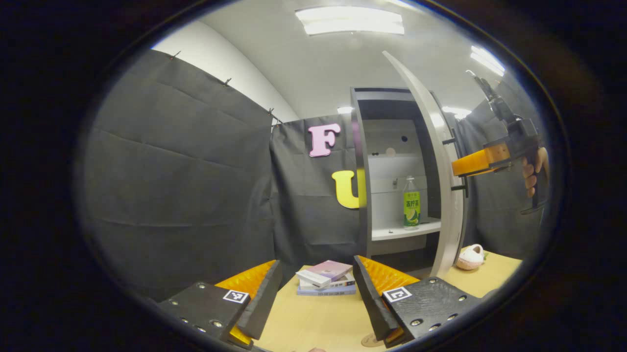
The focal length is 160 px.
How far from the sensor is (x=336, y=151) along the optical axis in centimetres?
132.8

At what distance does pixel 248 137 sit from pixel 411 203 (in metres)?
1.19

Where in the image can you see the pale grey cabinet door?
(443,195)

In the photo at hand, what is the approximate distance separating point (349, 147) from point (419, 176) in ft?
2.35

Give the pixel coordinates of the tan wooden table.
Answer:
[313,320]

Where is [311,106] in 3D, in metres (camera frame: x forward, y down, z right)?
(3.147, -1.811, -0.026)

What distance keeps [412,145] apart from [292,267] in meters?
1.30

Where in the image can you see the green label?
(411, 204)

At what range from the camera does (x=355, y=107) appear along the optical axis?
0.55 metres

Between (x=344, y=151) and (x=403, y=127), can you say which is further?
(x=344, y=151)

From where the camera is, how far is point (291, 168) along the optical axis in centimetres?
133.2

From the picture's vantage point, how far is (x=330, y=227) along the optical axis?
1096mm

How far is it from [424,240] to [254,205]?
1139 millimetres

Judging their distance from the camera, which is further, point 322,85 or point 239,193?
point 322,85

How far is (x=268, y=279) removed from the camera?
9.6 centimetres

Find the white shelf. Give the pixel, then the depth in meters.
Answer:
[404, 228], 0.499 meters

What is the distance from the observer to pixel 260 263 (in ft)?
3.06

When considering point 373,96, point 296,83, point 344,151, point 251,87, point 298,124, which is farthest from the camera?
point 296,83

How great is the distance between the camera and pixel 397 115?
729mm

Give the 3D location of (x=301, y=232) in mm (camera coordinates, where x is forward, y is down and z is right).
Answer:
(1125, 471, -83)

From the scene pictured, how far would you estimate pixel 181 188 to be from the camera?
56.9 centimetres
